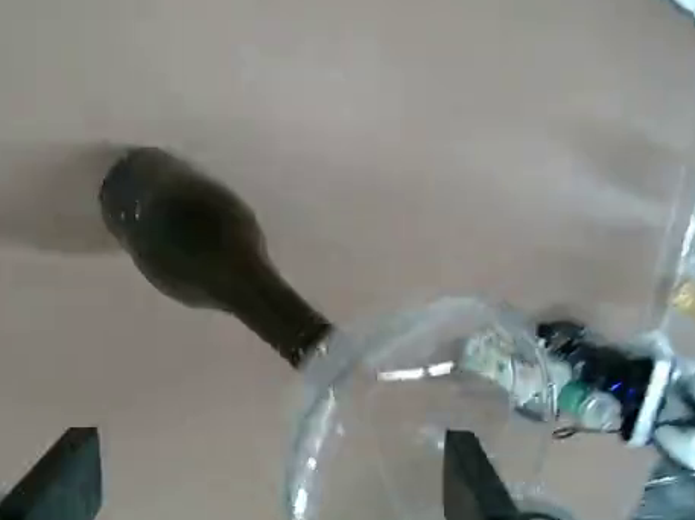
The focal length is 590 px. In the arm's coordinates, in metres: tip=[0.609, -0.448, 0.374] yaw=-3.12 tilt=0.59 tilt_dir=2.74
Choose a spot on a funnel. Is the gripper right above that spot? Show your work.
Funnel: at (403, 437)
Where the gripper would land: (53, 167)
Gap right in the image ~ 0.059 m
Gap up in the image ~ -0.035 m
Image right, in the arm's axes = (cos(yaw), sin(yaw)) = (cos(-3.12), sin(-3.12)) = (-1.000, -0.022)
Image up, in the arm's axes = (-sin(yaw), cos(yaw)) = (0.022, -1.000)
Move = gap right * image right + gap up * image up = 0.059 * (-1.000, -0.022) + (-0.035) * (0.022, -1.000) = (-0.060, 0.034) m
New position = tip + move = (0.609, -0.448) + (-0.060, 0.034) = (0.549, -0.414) m
Distance to move = sqrt((-0.060)**2 + 0.034**2) = 0.069 m
Lined up (within 0.02 m)? 0.069 >= 0.02, so no
